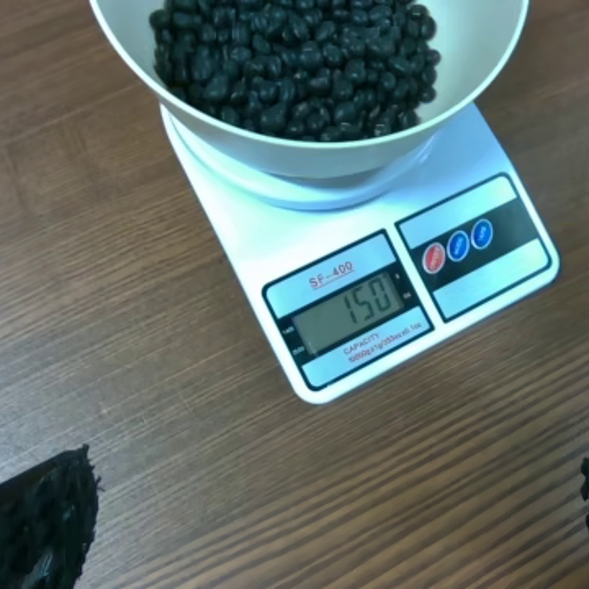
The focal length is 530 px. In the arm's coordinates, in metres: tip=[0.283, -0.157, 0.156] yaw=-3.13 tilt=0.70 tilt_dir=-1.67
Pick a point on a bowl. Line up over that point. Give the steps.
Bowl: pixel (478, 25)
Where the gripper would land: (323, 445)
Gap right in the picture ≈ 0.063 m
Gap up in the picture ≈ 0.181 m
Picture right, in the arm's axes = (cos(yaw), sin(yaw)) = (cos(-3.13), sin(-3.13)) = (-1.000, -0.012)
Picture up, in the arm's axes = (-sin(yaw), cos(yaw)) = (0.012, -1.000)
Move = gap right × picture right + gap up × picture up = 0.063 × (-1.000, -0.012) + 0.181 × (0.012, -1.000) = (-0.061, -0.182) m
Goal = tip + move = (0.283, -0.157) + (-0.061, -0.182) = (0.222, -0.339) m
Distance to move = √((-0.061)² + (-0.182)²) = 0.192 m
Lined up before moving (within 0.02 m)? 0.192 ≥ 0.02, so no
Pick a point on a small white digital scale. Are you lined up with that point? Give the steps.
Small white digital scale: pixel (373, 277)
Where the gripper would land: (323, 445)
Gap right in the picture ≈ 0.022 m
Gap up in the picture ≈ 0.079 m
Picture right, in the arm's axes = (cos(yaw), sin(yaw)) = (cos(-3.13), sin(-3.13)) = (-1.000, -0.012)
Picture up, in the arm's axes = (-sin(yaw), cos(yaw)) = (0.012, -1.000)
Move = gap right × picture right + gap up × picture up = 0.022 × (-1.000, -0.012) + 0.079 × (0.012, -1.000) = (-0.021, -0.079) m
Goal = tip + move = (0.283, -0.157) + (-0.021, -0.079) = (0.262, -0.236) m
Distance to move = √((-0.021)² + (-0.079)²) = 0.082 m
Lined up (within 0.02 m)? 0.082 ≥ 0.02, so no
